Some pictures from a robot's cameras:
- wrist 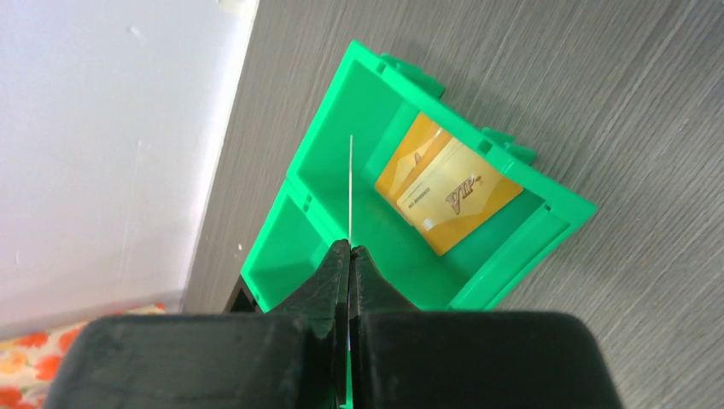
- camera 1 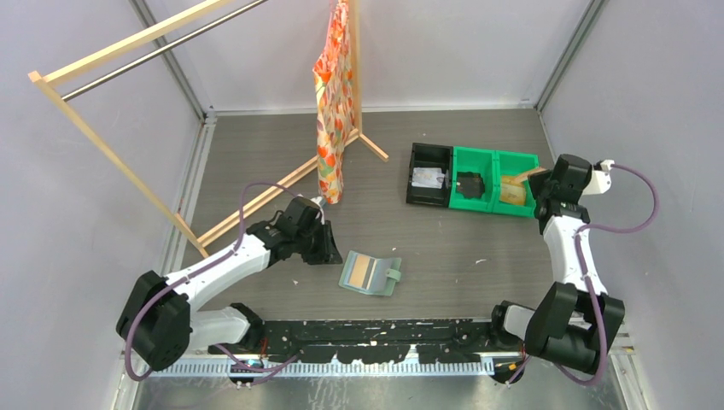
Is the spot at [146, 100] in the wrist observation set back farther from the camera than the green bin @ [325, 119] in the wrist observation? yes
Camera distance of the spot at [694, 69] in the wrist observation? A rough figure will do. 196 mm
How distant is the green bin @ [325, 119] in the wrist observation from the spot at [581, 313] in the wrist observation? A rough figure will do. 218 mm
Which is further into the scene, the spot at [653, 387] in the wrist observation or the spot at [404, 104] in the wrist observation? the spot at [404, 104] in the wrist observation
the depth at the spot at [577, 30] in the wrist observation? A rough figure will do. 230 mm
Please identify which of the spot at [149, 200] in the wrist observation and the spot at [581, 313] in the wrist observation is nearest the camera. the spot at [581, 313] in the wrist observation
